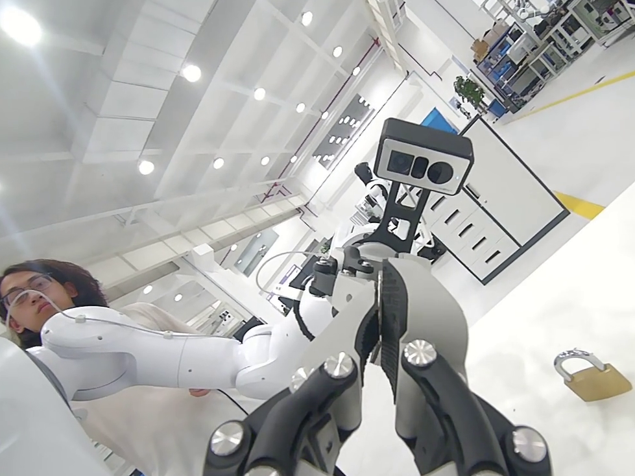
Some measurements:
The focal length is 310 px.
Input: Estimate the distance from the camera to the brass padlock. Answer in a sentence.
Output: The camera sees the brass padlock at a depth of 26.7 cm.
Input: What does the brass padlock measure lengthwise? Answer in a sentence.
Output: The longest visible dimension of the brass padlock is 5.6 cm.
